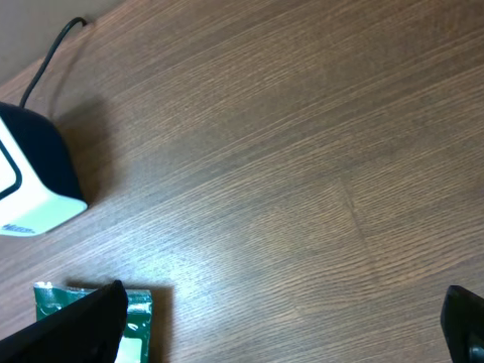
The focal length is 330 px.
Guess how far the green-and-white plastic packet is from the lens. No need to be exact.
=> 33 cm
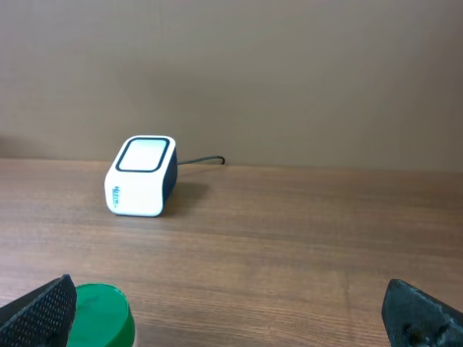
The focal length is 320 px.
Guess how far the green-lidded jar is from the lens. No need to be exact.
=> 20 cm
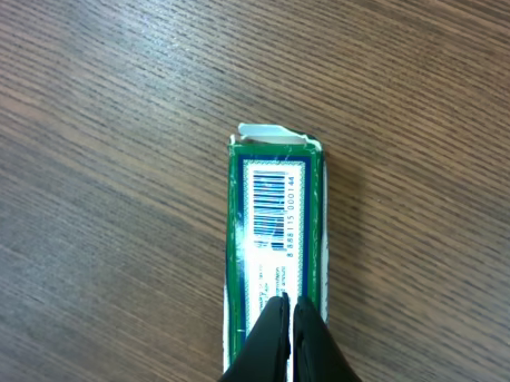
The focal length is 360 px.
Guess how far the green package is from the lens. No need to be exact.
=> 11 cm
